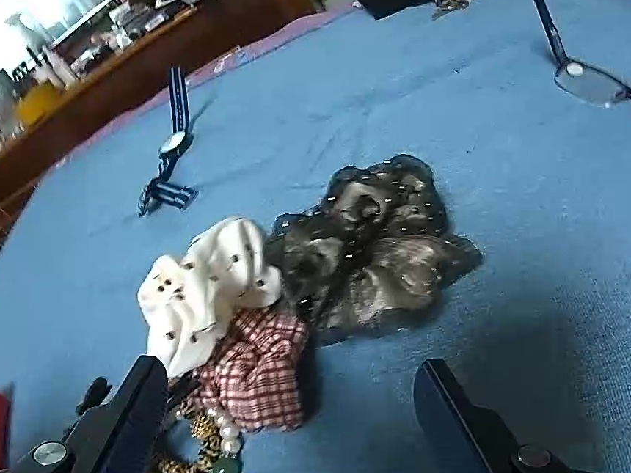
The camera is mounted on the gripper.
Locate a white scrunchie and estimate the distance from the camera (mm).
Answer: (203, 298), 176 mm
Give a pixel on the blue-strapped watch, and its distance along the optical axis in mm.
Answer: (170, 151), 481 mm
Is there a checked scrunchie in this image?
Answer: yes
Give me the range from the camera to the blue table cloth at (592, 298).
Answer: approximately 169 mm
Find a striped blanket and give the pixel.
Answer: no striped blanket visible
